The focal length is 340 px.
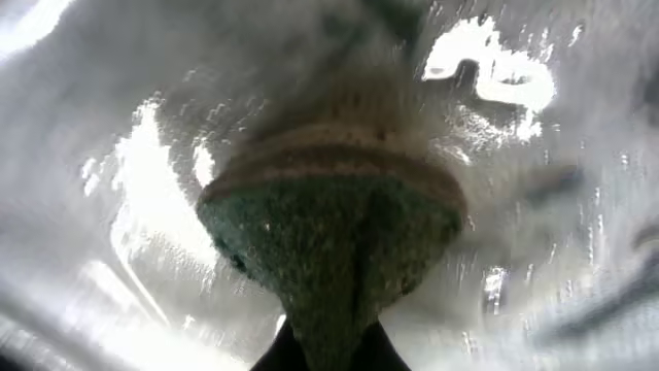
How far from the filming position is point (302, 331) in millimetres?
68

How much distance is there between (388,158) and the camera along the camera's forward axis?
2.92 inches

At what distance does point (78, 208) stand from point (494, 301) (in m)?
0.12

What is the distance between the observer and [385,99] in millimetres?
71

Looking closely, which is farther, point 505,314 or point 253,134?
point 505,314

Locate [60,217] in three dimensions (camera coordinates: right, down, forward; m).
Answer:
(-0.077, 0.009, 0.095)

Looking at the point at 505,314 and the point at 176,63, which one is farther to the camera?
the point at 505,314

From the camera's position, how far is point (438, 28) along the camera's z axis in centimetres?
6.4

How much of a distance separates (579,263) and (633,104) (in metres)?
0.04

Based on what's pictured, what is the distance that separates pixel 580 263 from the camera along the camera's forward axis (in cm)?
9.1

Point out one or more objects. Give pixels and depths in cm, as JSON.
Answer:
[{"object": "sponge", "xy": [330, 237], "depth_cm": 6.7}]

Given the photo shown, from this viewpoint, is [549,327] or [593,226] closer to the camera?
[593,226]

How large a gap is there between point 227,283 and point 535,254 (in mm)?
91

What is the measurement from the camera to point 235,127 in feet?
0.25

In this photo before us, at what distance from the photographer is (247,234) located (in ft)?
0.23

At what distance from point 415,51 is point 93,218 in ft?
0.32

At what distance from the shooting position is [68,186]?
0.09 metres

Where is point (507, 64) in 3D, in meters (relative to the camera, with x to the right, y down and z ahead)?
(0.035, -0.024, 0.066)
